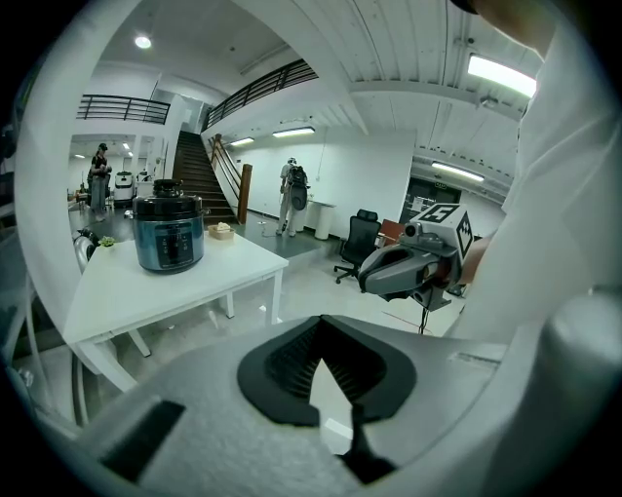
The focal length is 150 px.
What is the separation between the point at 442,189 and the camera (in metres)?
3.603

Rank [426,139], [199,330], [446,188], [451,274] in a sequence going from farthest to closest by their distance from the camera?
[446,188]
[426,139]
[199,330]
[451,274]

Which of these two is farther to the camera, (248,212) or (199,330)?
(248,212)

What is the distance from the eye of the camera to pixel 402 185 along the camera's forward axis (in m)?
2.452

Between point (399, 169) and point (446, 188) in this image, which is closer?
point (399, 169)

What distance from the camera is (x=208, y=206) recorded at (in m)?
2.774

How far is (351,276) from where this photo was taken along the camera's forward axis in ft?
7.586

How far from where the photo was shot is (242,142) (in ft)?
12.881

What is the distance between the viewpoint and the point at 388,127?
7.277 ft

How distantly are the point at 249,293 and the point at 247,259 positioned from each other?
106.4 centimetres

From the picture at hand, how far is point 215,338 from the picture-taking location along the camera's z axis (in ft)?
3.019

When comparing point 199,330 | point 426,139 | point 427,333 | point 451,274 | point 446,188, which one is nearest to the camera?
point 451,274

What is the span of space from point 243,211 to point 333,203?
6.748 feet

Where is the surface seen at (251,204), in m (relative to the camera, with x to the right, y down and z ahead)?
(-2.066, -1.521, 4.750)

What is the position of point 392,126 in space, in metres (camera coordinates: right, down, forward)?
(1.578, -2.403, 2.129)

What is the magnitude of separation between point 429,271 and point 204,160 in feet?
18.154

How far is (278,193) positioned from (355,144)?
7.917 ft

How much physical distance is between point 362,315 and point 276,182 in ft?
13.084

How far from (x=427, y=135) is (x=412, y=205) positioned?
2731 mm

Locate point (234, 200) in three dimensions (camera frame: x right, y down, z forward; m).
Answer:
(-2.037, -1.274, 3.561)

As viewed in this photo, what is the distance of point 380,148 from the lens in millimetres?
2463

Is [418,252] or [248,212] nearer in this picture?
[418,252]

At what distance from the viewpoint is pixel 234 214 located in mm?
3141
